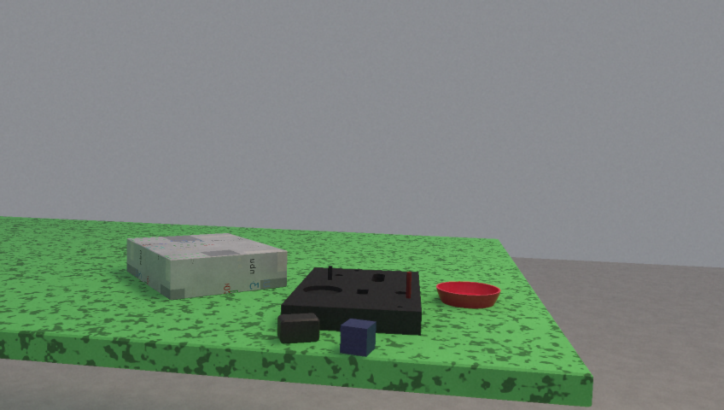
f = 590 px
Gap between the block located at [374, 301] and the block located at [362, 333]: 43 millimetres
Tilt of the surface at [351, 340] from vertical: 0°
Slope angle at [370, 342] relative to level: 90°
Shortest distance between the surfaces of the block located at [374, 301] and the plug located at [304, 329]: 5 millimetres
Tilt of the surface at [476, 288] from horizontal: 69°
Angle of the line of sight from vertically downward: 86°
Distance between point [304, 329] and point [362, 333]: 65 millimetres
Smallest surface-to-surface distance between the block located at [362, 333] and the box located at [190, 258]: 254 millimetres
